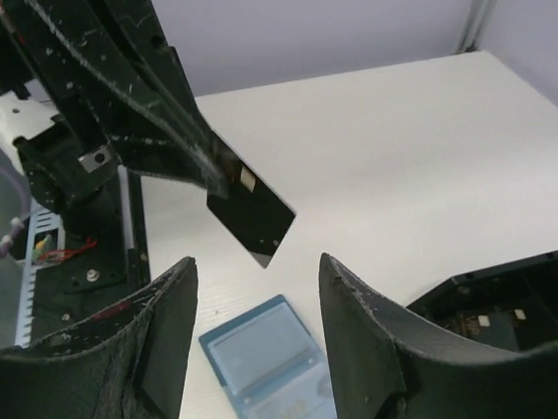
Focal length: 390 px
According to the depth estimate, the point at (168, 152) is 20.9 cm from the camera.
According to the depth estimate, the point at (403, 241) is 49.2 cm from the camera.
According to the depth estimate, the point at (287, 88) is 71.1 cm from the camera.
